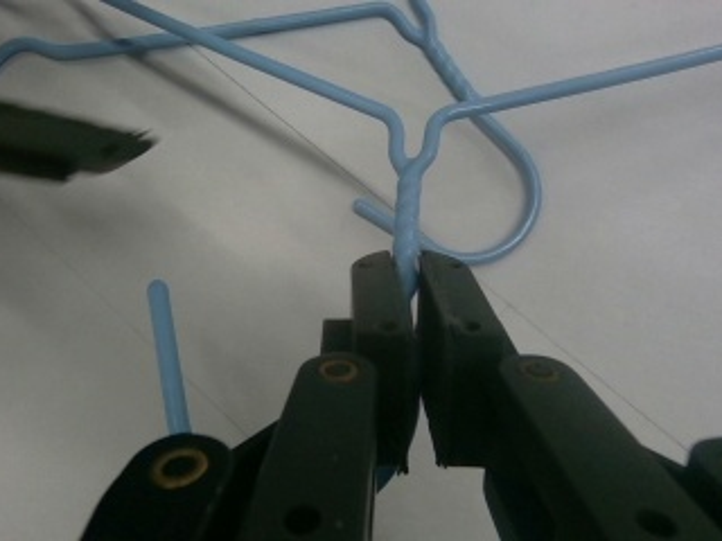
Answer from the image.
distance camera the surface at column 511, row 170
0.171 metres.
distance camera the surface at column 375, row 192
0.174 metres.
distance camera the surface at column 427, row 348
0.088 metres.
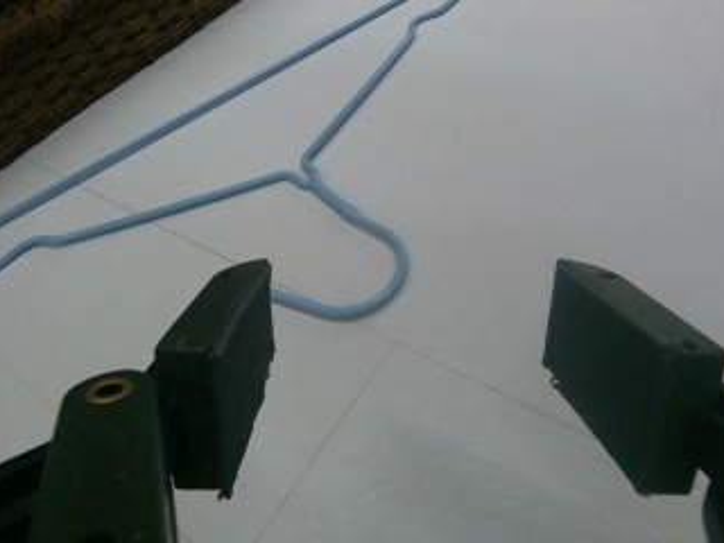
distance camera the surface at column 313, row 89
0.304 metres.
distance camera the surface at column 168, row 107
0.326 metres.
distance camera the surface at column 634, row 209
0.200 metres.
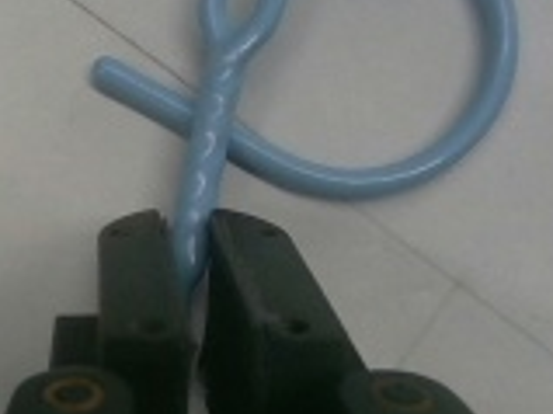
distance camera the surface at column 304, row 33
0.123 metres.
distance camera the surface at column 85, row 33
0.117 metres.
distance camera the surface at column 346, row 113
0.122 metres.
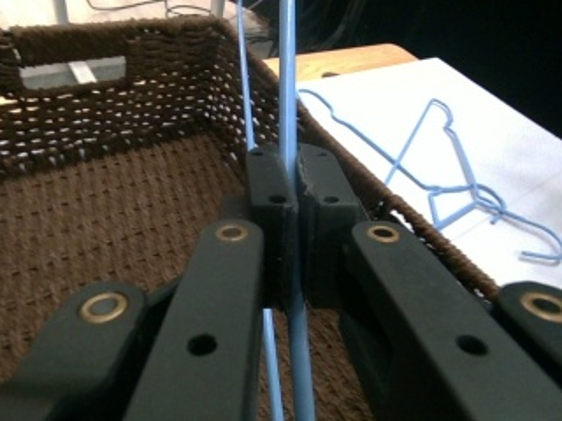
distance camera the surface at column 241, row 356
0.051 metres.
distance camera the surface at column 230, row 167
0.385 metres.
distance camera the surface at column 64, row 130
0.325 metres.
